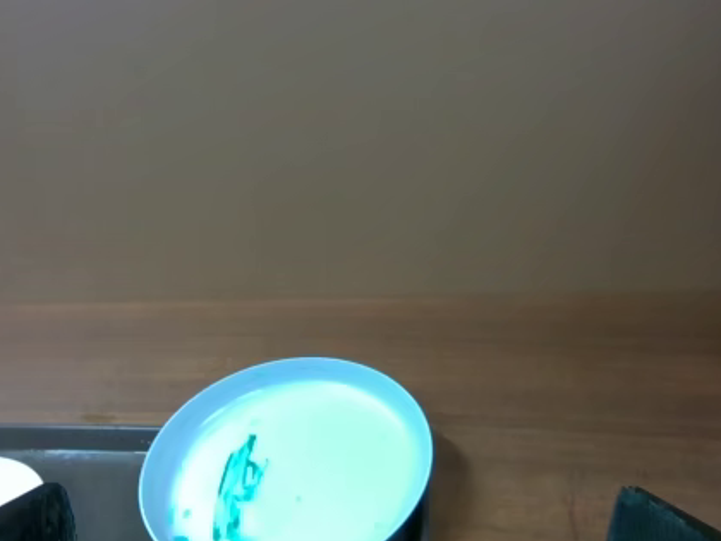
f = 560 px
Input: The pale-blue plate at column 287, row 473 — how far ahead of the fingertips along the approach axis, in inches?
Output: about 8.2 in
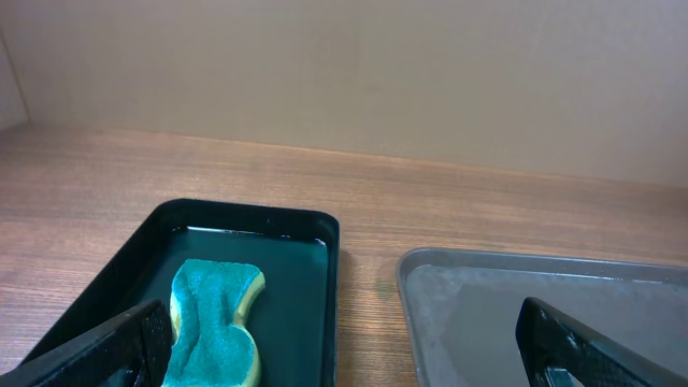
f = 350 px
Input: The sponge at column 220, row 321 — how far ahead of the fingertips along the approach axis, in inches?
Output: about 4.5 in
